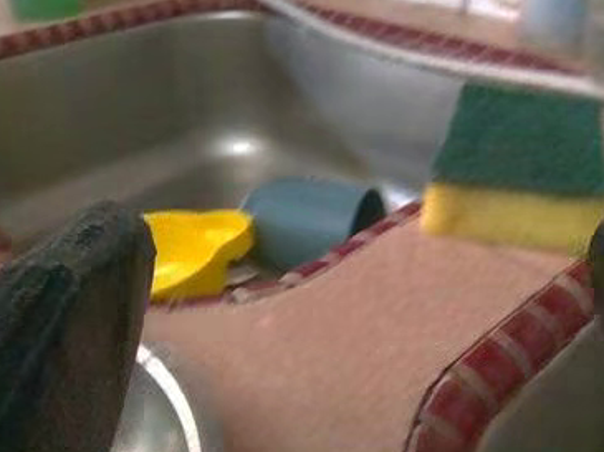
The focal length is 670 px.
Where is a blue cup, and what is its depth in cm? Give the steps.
Pixel: (302, 216)
Opposite edges: (256, 234), (374, 189)
Size in the image = √((374 - 256)² + (234 - 189)²) = 126 px
True size ≈ 8.5 cm
Distance = focal length × true size / size in the image = 670 × 8.5 / 126 = 45.2 cm
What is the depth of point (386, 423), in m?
0.176
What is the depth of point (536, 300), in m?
0.218
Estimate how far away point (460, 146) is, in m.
0.266
